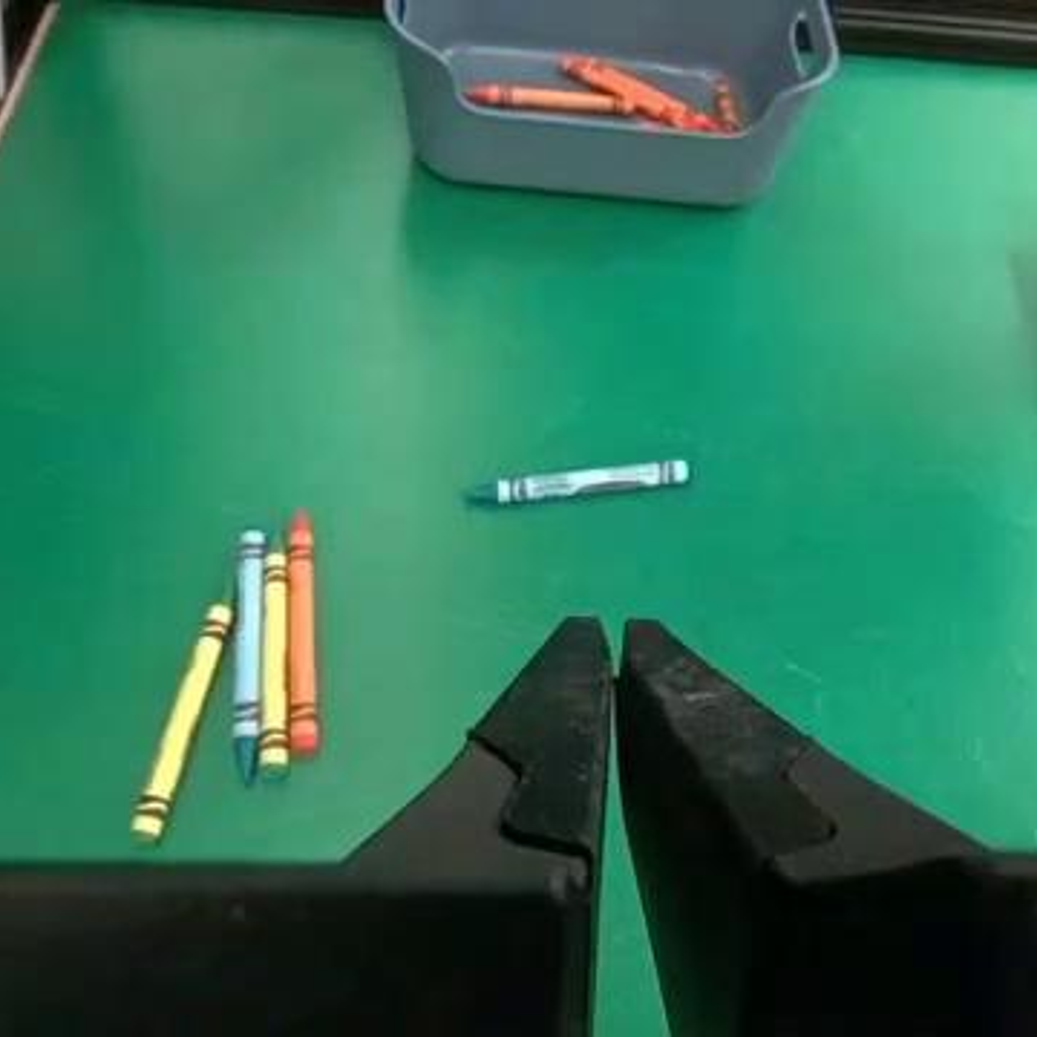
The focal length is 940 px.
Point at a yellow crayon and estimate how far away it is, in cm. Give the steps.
Pixel: (194, 687)
Edges: (144, 840), (220, 604)
Apparent span = sqrt((220 - 144)^2 + (840 - 604)^2) = 248 px
Real span: about 7.8 cm
Depth = focal length * real span / apparent span = 940 * 7.8 / 248 = 29.6 cm
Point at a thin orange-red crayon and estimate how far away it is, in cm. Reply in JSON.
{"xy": [303, 666], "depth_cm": 31.1}
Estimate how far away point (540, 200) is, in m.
0.465
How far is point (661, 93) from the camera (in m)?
0.510
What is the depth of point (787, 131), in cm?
43.2
